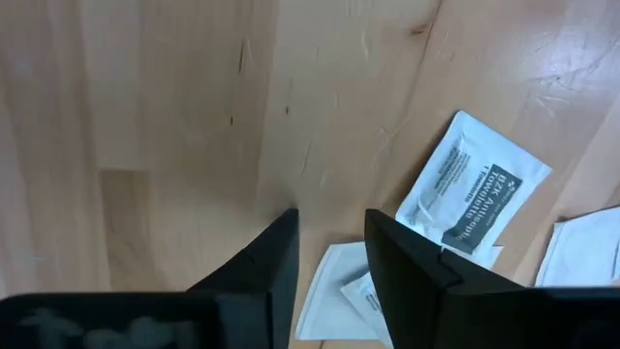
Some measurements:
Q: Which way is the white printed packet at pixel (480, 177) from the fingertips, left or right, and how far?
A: 5.4 centimeters right
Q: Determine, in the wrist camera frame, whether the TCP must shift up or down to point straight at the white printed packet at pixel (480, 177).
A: up
